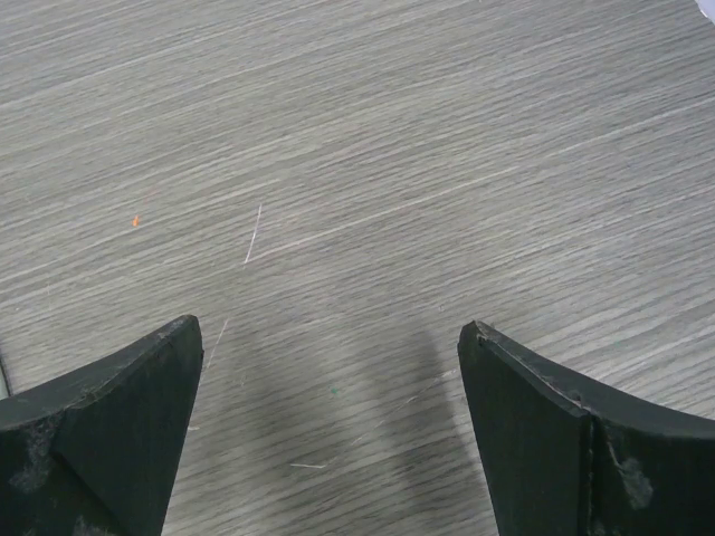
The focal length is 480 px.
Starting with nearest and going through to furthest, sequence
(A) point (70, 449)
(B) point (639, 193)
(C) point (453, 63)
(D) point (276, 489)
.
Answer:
(A) point (70, 449), (D) point (276, 489), (B) point (639, 193), (C) point (453, 63)

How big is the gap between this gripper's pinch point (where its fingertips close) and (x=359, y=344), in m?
0.040

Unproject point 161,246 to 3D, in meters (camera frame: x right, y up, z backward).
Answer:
(-0.084, 0.009, -0.204)

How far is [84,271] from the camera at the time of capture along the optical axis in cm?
20.1

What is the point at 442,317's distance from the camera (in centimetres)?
18.9

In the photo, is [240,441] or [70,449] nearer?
[70,449]

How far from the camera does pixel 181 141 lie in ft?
0.736

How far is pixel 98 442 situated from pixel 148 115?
0.190 meters

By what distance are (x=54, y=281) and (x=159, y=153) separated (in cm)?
7.3

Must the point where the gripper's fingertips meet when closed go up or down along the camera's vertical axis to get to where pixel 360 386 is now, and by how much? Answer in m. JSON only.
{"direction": "down", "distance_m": 0.025}

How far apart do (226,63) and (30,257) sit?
0.427 ft

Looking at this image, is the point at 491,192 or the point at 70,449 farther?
the point at 491,192

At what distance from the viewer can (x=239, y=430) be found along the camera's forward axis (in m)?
0.176

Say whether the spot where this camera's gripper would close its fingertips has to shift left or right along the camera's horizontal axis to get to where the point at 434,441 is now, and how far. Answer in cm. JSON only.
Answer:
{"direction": "right", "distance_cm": 3.6}

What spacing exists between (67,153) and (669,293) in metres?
0.269

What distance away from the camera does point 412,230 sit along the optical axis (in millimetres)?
203

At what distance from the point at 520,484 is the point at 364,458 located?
0.080 meters

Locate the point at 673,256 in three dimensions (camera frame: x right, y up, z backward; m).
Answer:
(0.125, 0.005, -0.196)

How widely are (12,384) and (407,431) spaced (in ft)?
0.512

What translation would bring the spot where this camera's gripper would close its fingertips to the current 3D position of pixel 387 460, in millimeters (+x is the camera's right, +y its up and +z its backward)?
(19, -48, -22)

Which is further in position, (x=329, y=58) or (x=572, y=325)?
(x=329, y=58)

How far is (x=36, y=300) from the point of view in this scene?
0.646ft

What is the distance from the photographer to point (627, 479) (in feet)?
0.211

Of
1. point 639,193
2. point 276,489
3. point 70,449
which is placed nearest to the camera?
point 70,449

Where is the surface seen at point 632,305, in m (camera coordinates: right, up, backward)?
(0.106, -0.014, -0.189)

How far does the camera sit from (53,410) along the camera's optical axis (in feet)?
0.248

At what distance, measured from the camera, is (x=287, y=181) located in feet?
0.702
